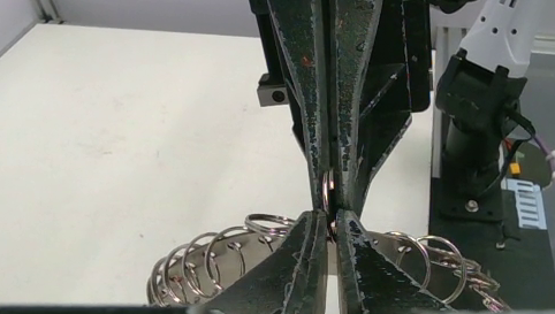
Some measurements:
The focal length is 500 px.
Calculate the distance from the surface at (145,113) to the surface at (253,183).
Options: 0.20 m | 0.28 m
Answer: 0.20 m
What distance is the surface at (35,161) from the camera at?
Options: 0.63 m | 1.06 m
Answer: 0.63 m
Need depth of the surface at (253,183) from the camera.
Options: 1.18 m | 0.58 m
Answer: 0.58 m
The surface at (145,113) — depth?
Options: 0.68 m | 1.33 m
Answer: 0.68 m
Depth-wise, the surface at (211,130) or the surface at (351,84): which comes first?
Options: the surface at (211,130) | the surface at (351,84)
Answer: the surface at (351,84)
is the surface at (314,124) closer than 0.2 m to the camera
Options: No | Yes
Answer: Yes
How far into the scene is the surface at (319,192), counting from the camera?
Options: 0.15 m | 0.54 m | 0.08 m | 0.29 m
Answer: 0.15 m
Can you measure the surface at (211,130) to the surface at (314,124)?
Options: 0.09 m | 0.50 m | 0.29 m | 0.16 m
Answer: 0.50 m
